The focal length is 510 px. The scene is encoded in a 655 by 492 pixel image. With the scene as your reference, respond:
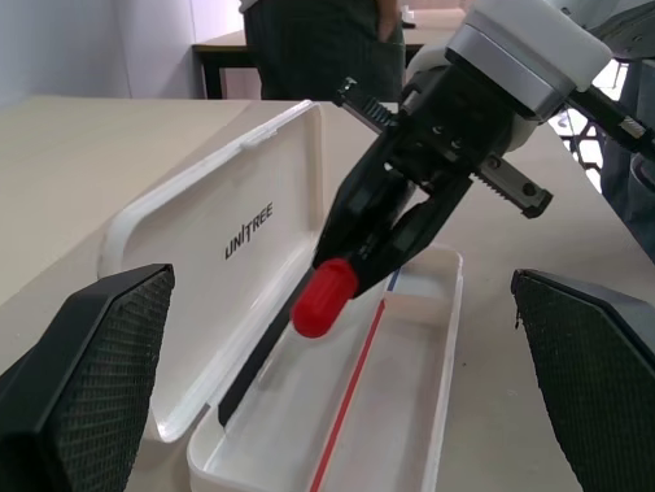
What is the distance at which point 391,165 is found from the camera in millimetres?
213

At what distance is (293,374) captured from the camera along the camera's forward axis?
0.751ft

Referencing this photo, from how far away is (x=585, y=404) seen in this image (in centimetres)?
7.6

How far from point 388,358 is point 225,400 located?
7.7 cm

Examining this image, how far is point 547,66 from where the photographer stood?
0.184 m

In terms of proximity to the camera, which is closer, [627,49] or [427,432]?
[427,432]

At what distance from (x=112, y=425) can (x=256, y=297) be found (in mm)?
208

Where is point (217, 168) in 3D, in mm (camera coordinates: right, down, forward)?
(-45, -32, 207)

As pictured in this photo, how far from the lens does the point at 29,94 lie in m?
0.791

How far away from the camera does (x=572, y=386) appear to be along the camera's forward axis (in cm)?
8.0

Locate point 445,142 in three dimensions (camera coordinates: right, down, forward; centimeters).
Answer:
(4.7, -4.1, 20.6)

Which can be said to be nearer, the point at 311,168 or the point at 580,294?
the point at 580,294

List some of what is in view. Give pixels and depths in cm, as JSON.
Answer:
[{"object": "pencil case", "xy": [426, 460], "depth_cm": 18.3}]

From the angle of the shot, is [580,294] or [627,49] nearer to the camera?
[580,294]

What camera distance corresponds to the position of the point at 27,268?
1.082 ft

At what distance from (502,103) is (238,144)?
107mm

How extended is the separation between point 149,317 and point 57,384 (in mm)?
29

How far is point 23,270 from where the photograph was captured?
1.070 feet
